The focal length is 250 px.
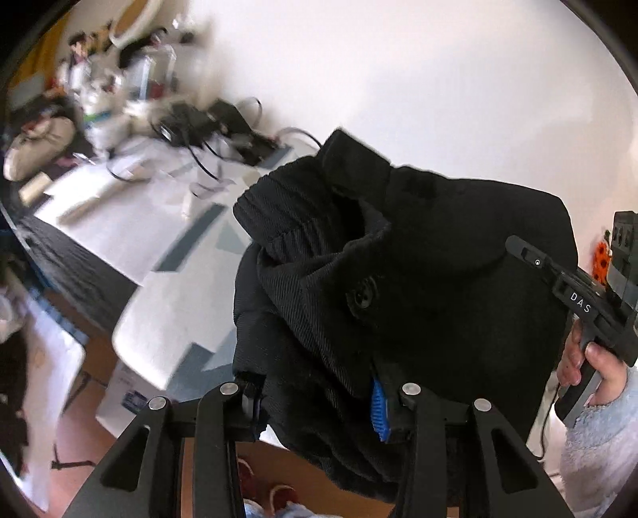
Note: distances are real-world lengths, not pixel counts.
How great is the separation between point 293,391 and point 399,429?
0.04 metres

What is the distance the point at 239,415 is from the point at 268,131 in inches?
30.75

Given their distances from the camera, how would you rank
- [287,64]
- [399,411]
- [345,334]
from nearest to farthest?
[399,411], [345,334], [287,64]

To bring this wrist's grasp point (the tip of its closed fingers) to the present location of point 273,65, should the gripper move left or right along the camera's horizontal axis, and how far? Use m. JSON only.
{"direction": "left", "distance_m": 0.129}

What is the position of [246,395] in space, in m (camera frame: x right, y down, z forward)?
(-0.027, 0.046, 0.078)

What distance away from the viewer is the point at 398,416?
0.07 m

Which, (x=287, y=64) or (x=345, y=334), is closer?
(x=345, y=334)

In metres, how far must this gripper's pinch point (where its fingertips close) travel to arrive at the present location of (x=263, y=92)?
0.73

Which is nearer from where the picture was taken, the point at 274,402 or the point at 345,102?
the point at 274,402

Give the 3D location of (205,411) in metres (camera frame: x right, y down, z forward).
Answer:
(-0.037, 0.046, 0.064)

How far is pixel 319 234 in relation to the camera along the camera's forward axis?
0.12m

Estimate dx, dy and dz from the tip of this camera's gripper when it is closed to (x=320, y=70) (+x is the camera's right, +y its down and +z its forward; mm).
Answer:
(3, -586, 382)

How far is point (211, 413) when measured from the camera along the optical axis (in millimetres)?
63

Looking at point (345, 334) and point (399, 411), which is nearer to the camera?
point (399, 411)

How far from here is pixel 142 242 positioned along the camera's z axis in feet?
1.16

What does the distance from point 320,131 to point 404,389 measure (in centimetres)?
74.7

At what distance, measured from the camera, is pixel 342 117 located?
62.0cm

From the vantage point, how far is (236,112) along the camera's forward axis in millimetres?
596

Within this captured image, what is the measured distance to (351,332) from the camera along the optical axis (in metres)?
0.10

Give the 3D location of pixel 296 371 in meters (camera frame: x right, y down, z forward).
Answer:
(-0.009, 0.040, 0.091)

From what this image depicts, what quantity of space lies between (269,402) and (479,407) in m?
0.08

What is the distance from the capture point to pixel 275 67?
1.669 feet

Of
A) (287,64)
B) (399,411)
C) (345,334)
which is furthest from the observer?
(287,64)

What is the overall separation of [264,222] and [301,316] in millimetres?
51

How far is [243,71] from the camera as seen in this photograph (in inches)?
20.17

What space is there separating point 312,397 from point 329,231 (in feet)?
0.25

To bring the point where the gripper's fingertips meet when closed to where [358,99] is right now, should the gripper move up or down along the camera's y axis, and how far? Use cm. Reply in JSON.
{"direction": "up", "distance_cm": 52.1}
